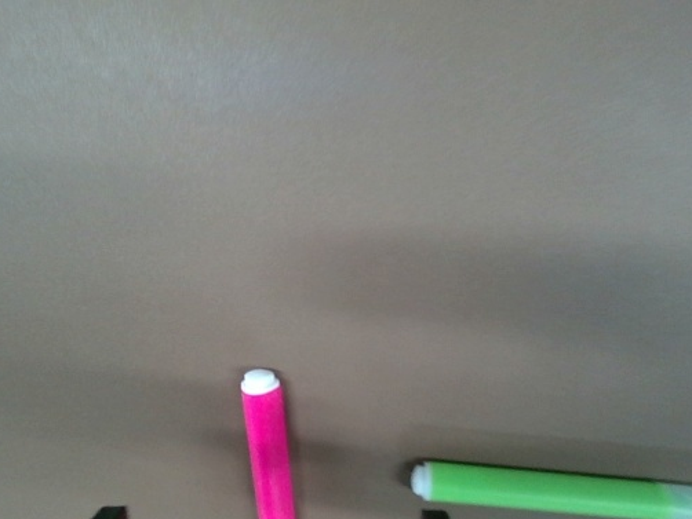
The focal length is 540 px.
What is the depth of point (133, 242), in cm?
20.4
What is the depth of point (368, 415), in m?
0.216
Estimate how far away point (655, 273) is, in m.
0.189
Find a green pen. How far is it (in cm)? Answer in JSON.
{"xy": [561, 492], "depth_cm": 20.7}
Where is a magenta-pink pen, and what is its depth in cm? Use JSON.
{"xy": [272, 483], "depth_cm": 21.8}
